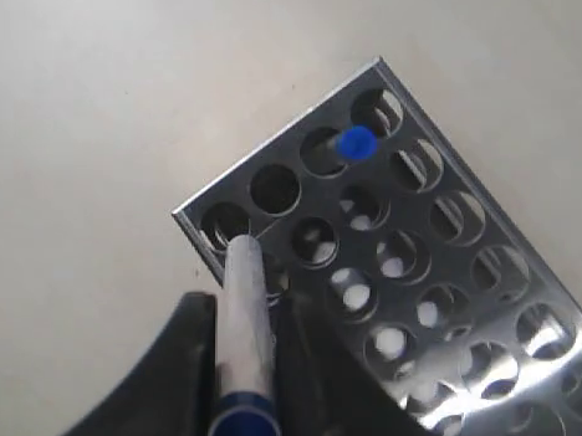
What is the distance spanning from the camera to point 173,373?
8.6cm

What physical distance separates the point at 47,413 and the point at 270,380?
279 millimetres

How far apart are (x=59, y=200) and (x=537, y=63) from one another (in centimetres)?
27.1

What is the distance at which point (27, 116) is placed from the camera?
34.6cm

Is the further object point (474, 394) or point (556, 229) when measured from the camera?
point (556, 229)

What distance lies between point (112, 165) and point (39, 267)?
0.231 feet

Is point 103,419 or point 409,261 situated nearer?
point 103,419

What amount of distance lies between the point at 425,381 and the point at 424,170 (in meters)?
0.082

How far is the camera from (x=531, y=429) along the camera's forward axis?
0.804 feet

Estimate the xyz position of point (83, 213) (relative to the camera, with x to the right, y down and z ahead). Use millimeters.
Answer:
(-117, -3, 341)

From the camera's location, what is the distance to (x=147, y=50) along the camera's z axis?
0.342m

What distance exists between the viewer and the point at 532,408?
0.803ft

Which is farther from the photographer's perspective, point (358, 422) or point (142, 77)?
point (142, 77)

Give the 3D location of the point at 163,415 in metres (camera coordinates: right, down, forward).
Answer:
(-0.016, 0.024, 0.076)

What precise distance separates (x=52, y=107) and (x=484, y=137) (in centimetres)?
24.1

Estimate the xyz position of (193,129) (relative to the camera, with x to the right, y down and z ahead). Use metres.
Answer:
(-0.055, -0.049, 0.338)

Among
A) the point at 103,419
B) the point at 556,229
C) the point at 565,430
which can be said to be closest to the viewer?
the point at 103,419

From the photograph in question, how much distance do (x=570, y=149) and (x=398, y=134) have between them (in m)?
0.126

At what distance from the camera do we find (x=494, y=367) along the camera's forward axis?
0.247 metres

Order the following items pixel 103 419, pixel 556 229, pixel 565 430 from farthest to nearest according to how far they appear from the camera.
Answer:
pixel 556 229
pixel 565 430
pixel 103 419

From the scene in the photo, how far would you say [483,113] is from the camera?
32.9 cm

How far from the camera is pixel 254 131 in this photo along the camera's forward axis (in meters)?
0.336

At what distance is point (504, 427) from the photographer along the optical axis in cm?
24.5
